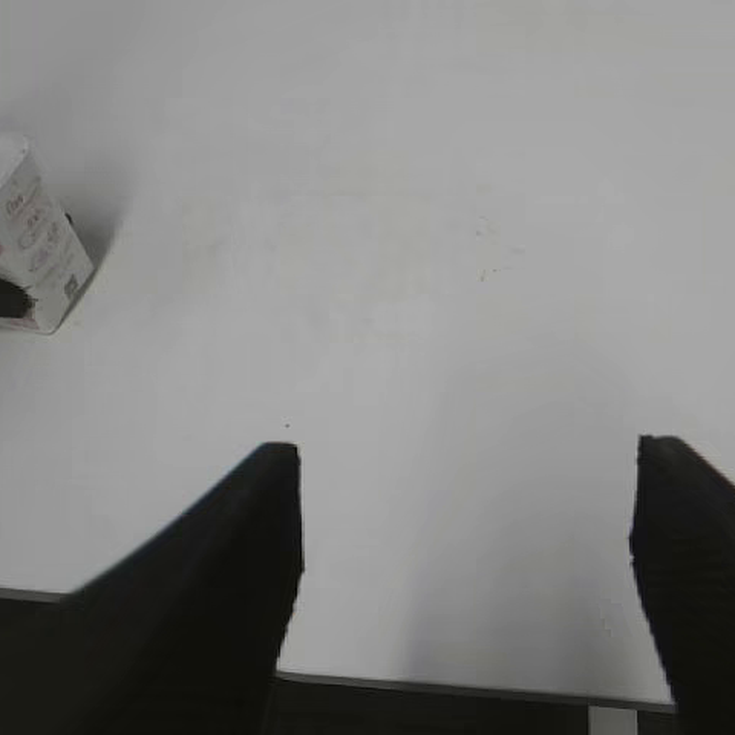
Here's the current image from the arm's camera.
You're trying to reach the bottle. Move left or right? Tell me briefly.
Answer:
Left, as far as I can tell.
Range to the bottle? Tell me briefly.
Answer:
374 mm from the camera.
